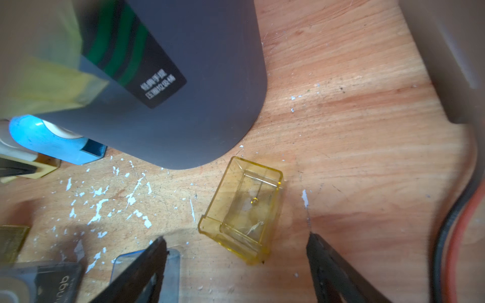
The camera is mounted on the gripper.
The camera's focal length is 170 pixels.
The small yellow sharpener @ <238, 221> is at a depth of 0.148 m.
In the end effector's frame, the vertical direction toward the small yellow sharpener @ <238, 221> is down.
